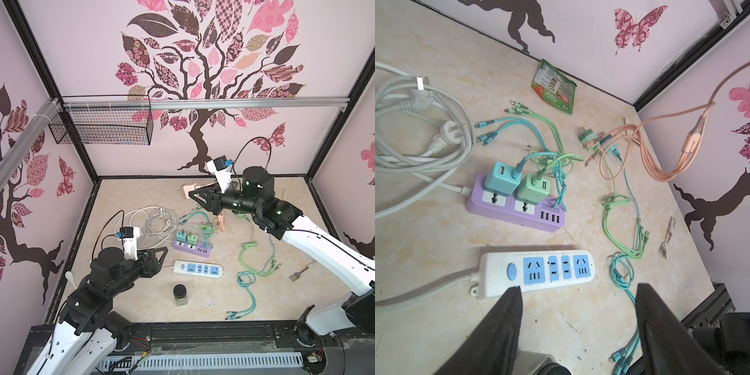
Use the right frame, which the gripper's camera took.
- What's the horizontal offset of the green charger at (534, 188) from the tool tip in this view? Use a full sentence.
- Measured sideways from the fingers, the position of the green charger at (534, 188) is 2.4 inches left.
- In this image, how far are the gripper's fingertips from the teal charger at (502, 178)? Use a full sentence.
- From the end effector fingertips to the teal charger at (502, 178) it is 8.8 inches.
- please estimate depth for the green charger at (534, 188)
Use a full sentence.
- The estimated depth of the green charger at (534, 188) from the camera is 12.2 inches.
